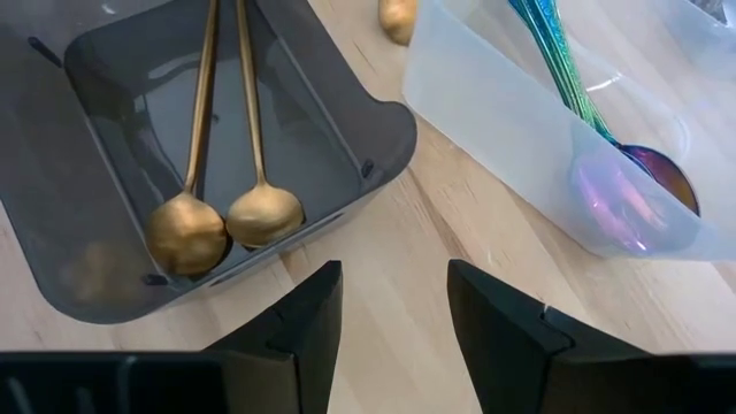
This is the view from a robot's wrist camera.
**How far ahead, along the approach direction, is the slim iridescent teal utensil from the gripper fingers, in mm?**
143

**From the tips of the fingers, how far forward along the approach axis is the gold spoon at 267,213, in mm?**
77

**side-to-side offset of the gold spoon at 267,213 from fingertips
Give it in mm. Positive means right.**
-59

**Is the slim iridescent teal utensil to the gripper's left or to its right?**
right

**What's the image-vertical offset of the slim iridescent teal utensil from the gripper's line in the wrist camera, in mm? Positive means up.**
+50

